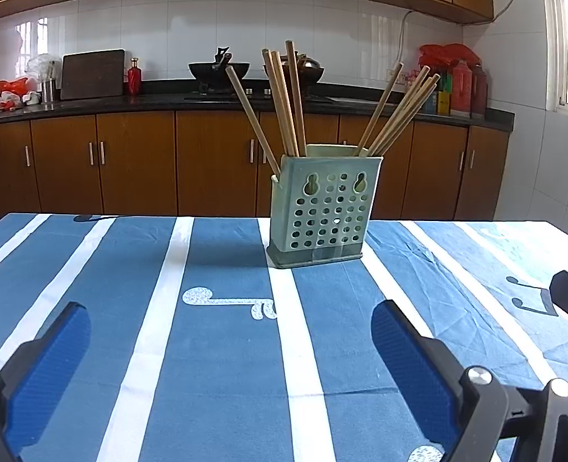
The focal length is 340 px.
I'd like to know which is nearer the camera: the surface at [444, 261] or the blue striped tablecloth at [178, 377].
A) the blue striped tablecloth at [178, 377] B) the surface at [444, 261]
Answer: A)
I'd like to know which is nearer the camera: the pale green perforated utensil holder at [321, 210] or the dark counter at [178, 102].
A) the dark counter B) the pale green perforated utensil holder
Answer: B)
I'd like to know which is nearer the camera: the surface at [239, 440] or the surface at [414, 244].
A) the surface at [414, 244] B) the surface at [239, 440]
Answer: B)
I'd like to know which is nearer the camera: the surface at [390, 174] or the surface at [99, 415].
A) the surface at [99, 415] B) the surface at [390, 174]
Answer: A)
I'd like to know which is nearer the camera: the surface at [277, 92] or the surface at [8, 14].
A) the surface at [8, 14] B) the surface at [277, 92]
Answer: B)
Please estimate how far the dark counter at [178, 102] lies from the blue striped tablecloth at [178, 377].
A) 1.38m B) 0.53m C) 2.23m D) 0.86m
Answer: A)
